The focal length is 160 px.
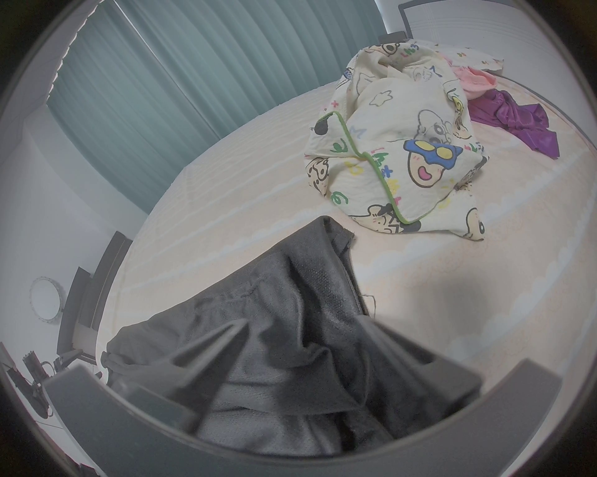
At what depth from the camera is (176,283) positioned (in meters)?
0.216

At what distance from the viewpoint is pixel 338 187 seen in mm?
131

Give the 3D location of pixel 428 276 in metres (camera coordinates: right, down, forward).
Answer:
(0.091, 0.026, 0.092)

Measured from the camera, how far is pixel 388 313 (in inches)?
3.66

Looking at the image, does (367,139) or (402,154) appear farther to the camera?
(367,139)

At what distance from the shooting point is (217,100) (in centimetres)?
99.5

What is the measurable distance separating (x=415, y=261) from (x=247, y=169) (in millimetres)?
349

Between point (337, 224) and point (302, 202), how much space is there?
0.226ft

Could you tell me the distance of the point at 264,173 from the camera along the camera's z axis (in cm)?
27.8

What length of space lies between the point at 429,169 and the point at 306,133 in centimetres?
30.3

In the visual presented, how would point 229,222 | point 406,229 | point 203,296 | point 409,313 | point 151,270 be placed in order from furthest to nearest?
point 151,270
point 229,222
point 203,296
point 406,229
point 409,313

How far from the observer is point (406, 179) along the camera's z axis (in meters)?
0.093

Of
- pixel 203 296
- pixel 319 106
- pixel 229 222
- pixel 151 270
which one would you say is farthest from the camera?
pixel 319 106

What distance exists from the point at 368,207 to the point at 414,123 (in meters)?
0.080

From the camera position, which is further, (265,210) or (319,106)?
(319,106)

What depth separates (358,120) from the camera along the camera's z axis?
12.2 centimetres

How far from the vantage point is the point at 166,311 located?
0.598 ft

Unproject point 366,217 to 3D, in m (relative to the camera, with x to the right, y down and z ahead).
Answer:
(0.056, -0.017, 0.126)

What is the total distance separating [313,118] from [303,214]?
0.348 meters

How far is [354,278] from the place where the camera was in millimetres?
118

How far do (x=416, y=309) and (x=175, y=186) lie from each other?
1.096 m

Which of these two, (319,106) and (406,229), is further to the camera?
(319,106)

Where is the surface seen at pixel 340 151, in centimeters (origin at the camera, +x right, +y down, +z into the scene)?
(3.4, -6.9, 11.6)
